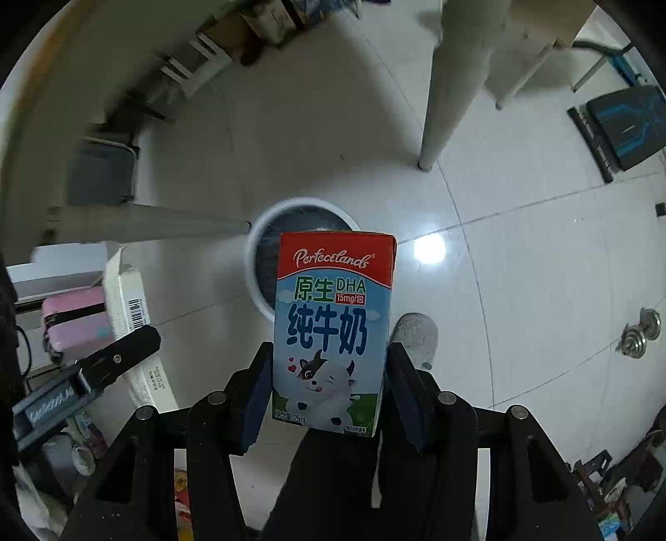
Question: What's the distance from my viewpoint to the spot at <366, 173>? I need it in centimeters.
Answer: The camera is 65.5 cm from the spot at <366, 173>.

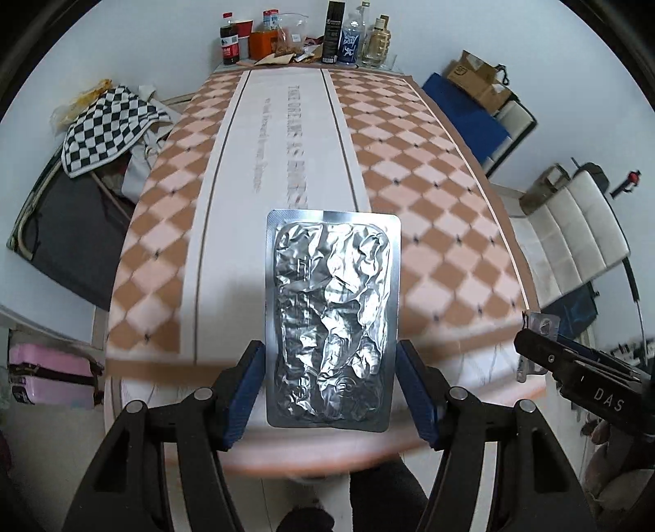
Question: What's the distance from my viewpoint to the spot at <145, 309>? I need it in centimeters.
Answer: The camera is 26.5 cm from the spot at <145, 309>.

